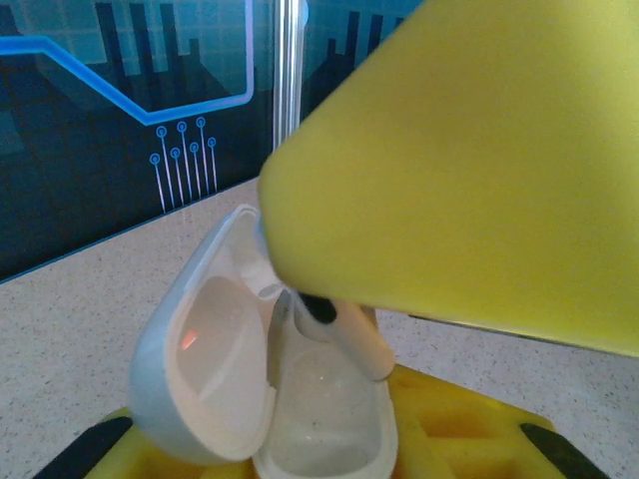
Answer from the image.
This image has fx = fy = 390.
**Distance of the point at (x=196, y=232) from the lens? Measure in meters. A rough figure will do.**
0.59

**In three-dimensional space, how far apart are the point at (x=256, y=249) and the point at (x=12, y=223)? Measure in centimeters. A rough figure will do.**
54

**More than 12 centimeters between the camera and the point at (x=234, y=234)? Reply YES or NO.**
NO.

